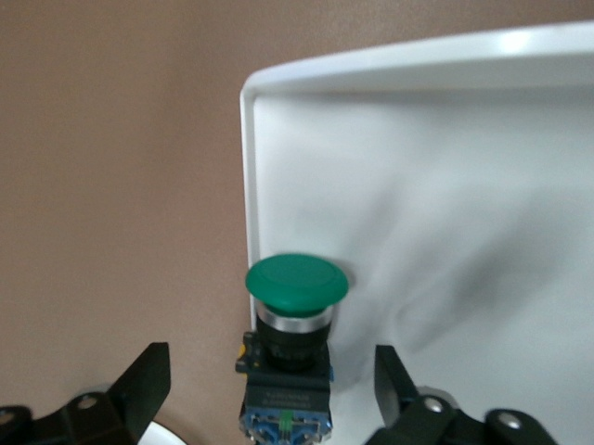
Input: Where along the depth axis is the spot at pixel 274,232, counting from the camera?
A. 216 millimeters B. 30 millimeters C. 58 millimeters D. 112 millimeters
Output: A
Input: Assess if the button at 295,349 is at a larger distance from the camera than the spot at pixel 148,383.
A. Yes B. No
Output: A
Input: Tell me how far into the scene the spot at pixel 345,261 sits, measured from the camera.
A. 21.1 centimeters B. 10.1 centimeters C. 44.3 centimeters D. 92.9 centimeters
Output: A
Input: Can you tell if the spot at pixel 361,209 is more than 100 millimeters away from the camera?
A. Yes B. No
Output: A
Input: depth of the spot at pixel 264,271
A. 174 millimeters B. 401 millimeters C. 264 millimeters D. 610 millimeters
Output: A
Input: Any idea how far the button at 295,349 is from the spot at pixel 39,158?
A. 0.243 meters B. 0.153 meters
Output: A
